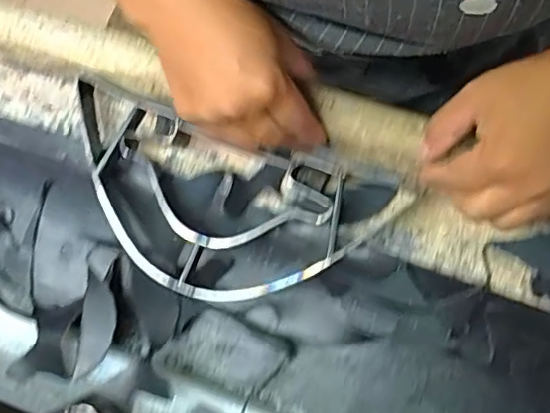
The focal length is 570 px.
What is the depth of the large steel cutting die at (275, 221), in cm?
42.6
